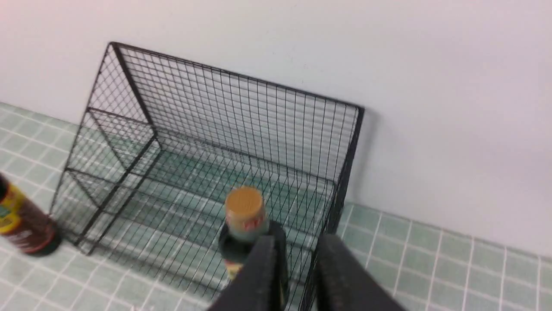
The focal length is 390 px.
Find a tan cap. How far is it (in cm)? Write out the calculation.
Pixel: (244, 199)
Endpoints: (225, 202), (263, 202)
Size in pixels = 263 - 225 = 38 px
True size ≈ 3.4 cm
Depth = focal length · true size / size in pixels = 390 · 3.4 / 38 = 34.9 cm
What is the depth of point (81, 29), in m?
0.569
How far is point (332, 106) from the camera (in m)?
0.504
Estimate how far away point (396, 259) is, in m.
0.605
